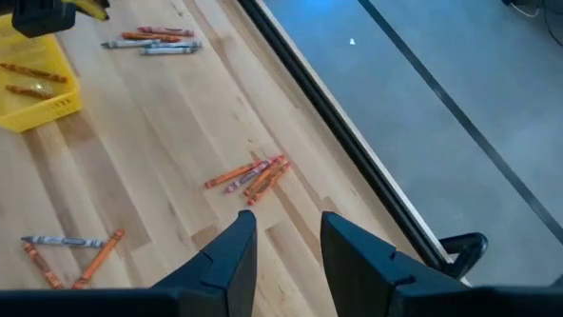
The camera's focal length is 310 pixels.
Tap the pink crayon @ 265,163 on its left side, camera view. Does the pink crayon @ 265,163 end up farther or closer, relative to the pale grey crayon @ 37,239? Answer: farther
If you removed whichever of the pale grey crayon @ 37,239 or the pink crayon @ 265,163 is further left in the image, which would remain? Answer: the pink crayon
